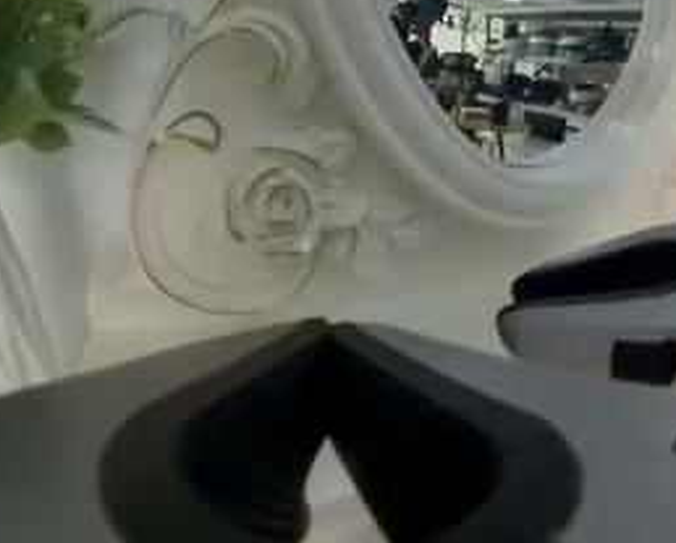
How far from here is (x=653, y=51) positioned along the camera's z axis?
1.078ft

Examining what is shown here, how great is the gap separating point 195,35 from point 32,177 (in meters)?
0.130

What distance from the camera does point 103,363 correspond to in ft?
0.777

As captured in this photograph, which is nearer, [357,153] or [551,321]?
[551,321]

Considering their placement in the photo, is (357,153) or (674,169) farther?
(674,169)

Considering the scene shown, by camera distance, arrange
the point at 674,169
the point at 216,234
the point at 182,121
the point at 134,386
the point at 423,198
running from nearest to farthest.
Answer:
the point at 134,386, the point at 182,121, the point at 216,234, the point at 423,198, the point at 674,169

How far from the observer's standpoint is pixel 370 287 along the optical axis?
0.980 feet

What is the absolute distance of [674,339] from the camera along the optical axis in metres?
0.132

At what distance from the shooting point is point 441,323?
1.008ft

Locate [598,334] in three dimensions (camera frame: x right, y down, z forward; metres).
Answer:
(0.103, 0.031, 0.151)

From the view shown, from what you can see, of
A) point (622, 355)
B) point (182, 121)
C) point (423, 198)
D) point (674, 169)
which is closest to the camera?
point (622, 355)

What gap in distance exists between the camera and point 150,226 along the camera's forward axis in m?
0.214

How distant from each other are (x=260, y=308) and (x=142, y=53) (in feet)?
0.568

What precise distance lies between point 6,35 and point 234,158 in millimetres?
131

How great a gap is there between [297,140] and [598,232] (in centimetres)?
35.4

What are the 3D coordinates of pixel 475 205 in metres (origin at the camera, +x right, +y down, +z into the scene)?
(0.102, -0.045, 0.285)

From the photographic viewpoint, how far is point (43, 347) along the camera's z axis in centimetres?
19.7

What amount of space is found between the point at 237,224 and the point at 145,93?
3.47 inches

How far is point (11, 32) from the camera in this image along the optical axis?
0.117m

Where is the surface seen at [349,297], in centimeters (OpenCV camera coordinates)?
(0.8, 1.9, 29.5)

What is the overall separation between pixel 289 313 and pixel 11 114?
203 mm

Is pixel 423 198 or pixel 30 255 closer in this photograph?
pixel 30 255

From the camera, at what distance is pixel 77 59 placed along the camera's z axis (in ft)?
0.546
